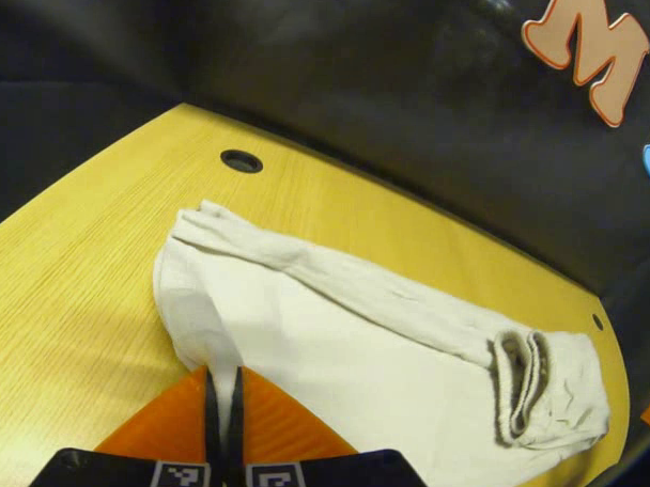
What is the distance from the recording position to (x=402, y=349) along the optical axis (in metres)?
0.27

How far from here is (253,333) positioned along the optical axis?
0.21 m

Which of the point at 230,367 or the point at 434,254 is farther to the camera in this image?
the point at 434,254

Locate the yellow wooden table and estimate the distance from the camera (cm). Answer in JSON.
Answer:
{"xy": [28, 315], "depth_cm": 14.6}

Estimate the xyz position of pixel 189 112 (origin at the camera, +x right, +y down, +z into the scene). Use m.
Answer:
(-0.187, -0.218, 0.434)

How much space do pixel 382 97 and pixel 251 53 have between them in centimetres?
18.4

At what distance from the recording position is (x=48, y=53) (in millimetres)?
281

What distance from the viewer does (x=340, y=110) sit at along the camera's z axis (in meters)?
0.44

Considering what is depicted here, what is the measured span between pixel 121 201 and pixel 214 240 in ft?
0.32

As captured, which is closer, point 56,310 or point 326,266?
point 56,310

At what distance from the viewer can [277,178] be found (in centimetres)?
39.4

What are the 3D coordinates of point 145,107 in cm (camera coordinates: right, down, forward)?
(-24.8, -22.7, 40.7)

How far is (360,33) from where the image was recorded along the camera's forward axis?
1.155ft

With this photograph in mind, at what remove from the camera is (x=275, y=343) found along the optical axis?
0.22m

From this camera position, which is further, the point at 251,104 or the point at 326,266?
the point at 251,104

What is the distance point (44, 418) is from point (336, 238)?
1.022ft

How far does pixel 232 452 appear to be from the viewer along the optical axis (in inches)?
3.22

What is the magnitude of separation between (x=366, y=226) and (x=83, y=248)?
30.0cm

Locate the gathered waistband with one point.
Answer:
(536,390)
